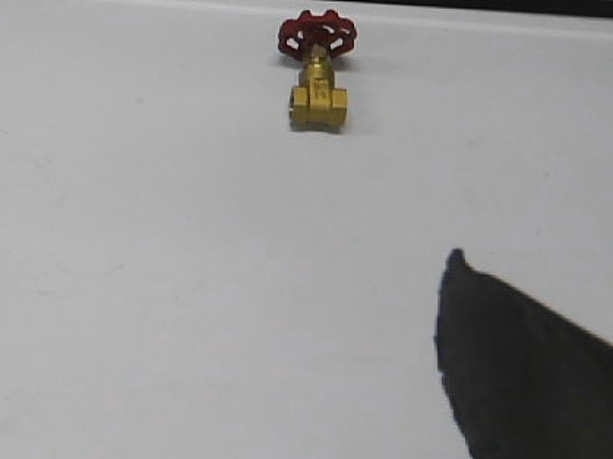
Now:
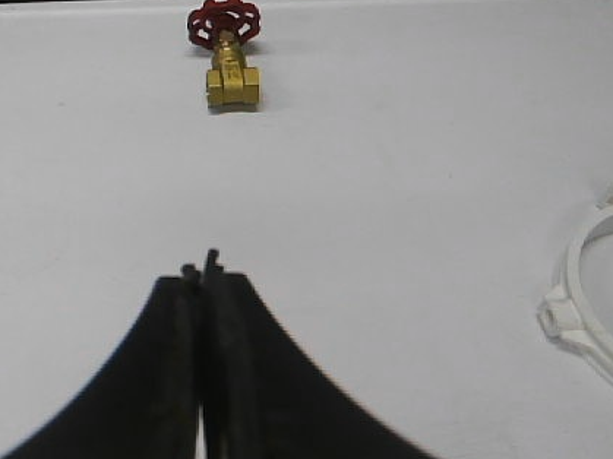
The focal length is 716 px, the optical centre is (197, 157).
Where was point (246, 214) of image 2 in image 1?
[318, 246]
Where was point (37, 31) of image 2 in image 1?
[123, 18]
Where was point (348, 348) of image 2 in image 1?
[411, 409]
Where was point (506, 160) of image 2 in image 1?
[602, 224]
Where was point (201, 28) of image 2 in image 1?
[291, 37]
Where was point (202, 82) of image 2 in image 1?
[286, 96]
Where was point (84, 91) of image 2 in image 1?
[164, 89]
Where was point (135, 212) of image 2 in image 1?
[204, 228]
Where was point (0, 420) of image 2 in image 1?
[51, 430]
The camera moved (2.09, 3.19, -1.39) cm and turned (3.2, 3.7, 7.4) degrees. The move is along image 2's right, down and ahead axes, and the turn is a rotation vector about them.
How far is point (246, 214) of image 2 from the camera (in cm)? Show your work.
Same point in image 1: (318, 246)
Lens distortion: small
Corrected for the turn = (318, 246) rotated by (-3.2, -3.7, -7.4) degrees = (285, 272)
Parallax in y = 272 - 214 = 58 px
Pixels from centre = 272 - 157 = 115 px
Depth = (focal length * move down - pixels from centre * move ahead) / parallax = (716 * 3.19 - 115 * (-1.39)) / 58 = (2284.04 - (-159.85)) / 58 = 2443.89 / 58 = 42.1 cm
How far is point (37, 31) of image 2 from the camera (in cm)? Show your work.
Same point in image 1: (123, 18)
Lens distortion: small
Corrected for the turn = (123, 18) rotated by (-3.2, -3.7, -7.4) degrees = (62, 72)
Parallax in y = 72 - 31 = 41 px
Pixels from centre = 72 - 157 = -85 px
Depth = (focal length * move down - pixels from centre * move ahead) / parallax = (716 * 3.19 - (-85) * (-1.39)) / 41 = (2284.04 - 118.15) / 41 = 2165.89 / 41 = 52.8 cm
